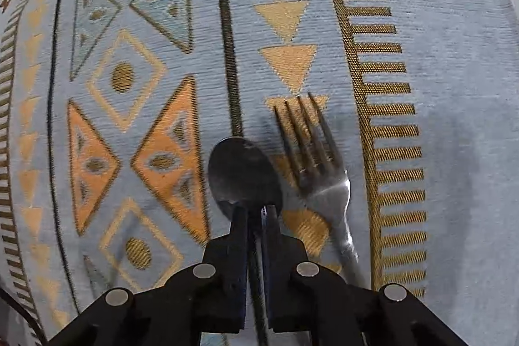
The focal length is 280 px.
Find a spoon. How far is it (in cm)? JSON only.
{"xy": [242, 175], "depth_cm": 12.7}
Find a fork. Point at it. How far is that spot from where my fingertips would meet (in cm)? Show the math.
Where the fingertips would meet: pixel (249, 221), depth ~ 12.9 cm
Fork: pixel (319, 168), depth ~ 12.6 cm
Ahead = object depth - fingertip depth = 12.6 - 12.9 = -0.3 cm
Right of the fingertips ~ 3.2 cm
Down from the fingertips ~ -2.6 cm
Straight-line distance = sqrt(ahead**2 + right**2 + down**2) = sqrt((-0.3)**2 + 3.2**2 + (-2.6)**2) = 4.1 cm
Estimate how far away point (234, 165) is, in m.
0.128
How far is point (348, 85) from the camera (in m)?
0.126
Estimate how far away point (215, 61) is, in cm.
13.9
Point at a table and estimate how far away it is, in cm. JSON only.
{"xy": [451, 4], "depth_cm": 11.5}
